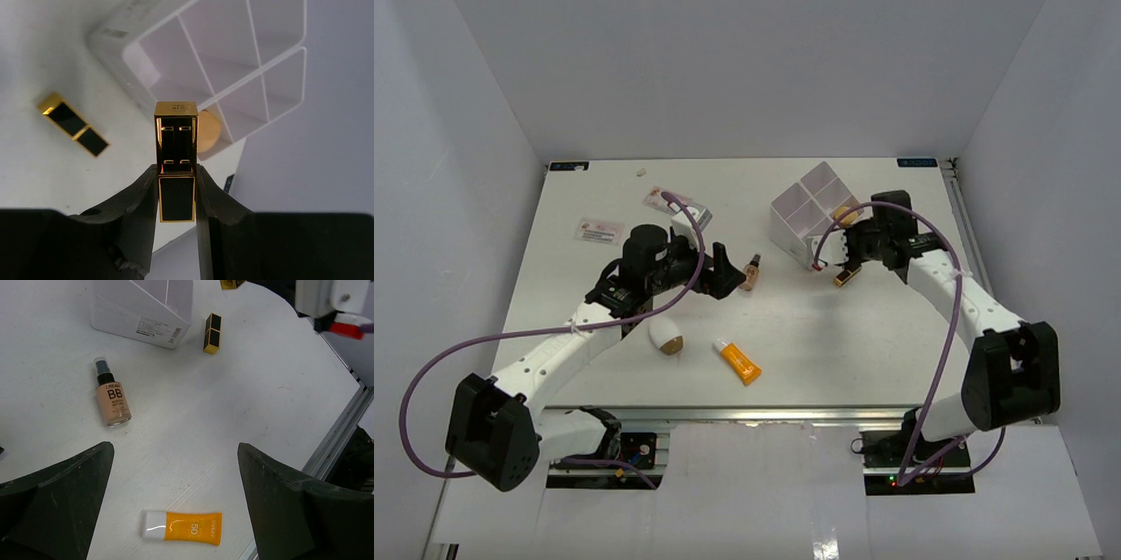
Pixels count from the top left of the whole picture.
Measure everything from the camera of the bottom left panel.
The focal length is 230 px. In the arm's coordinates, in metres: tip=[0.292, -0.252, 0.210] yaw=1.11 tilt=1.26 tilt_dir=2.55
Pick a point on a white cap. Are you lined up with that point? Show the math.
White cap: pixel (154, 525)
Going straight down, the gripper lands at: (128, 478)
Offset right in the image: about 0.037 m
Offset up in the image: about -0.060 m
Image right, in the arm's axes = (cos(yaw), sin(yaw)) = (cos(1.11), sin(1.11)) = (0.445, 0.896)
Image up, in the arm's axes = (-sin(yaw), cos(yaw)) = (-0.896, 0.445)
Move = offset right * image right + offset up * image up = 0.037 * (0.445, 0.896) + (-0.060) * (-0.896, 0.445) = (0.070, 0.006) m
Goal = tip + move = (0.292, -0.252) + (0.070, 0.006) = (0.362, -0.246) m
Distance to move = sqrt(0.070^2 + 0.006^2) = 0.070 m
Lined up (within 0.02 m)? 0.070 >= 0.02, so no
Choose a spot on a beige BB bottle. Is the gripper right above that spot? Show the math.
Beige BB bottle: pixel (112, 399)
Going straight down, the gripper lands at: (128, 478)
Offset right in the image: about -0.034 m
Offset up in the image: about 0.096 m
Image right, in the arm's axes = (cos(yaw), sin(yaw)) = (cos(1.11), sin(1.11)) = (0.445, 0.896)
Image up, in the arm's axes = (-sin(yaw), cos(yaw)) = (-0.896, 0.445)
Move = offset right * image right + offset up * image up = -0.034 * (0.445, 0.896) + 0.096 * (-0.896, 0.445) = (-0.101, 0.012) m
Goal = tip + move = (0.292, -0.252) + (-0.101, 0.012) = (0.191, -0.240) m
Distance to move = sqrt((-0.101)^2 + 0.012^2) = 0.102 m
Lined up (within 0.02 m)? 0.102 >= 0.02, so no
